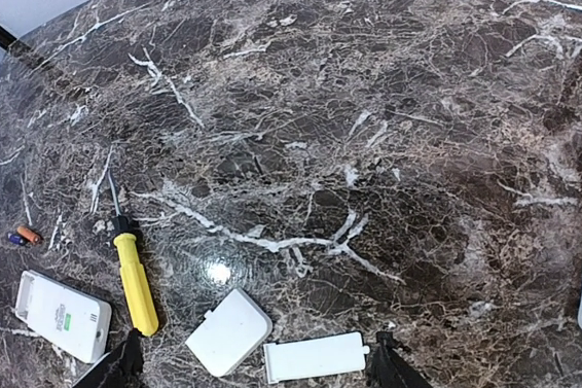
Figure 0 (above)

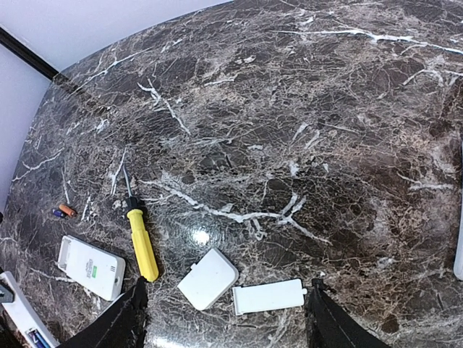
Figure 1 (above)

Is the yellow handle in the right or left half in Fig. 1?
left
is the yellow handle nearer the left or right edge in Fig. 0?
left
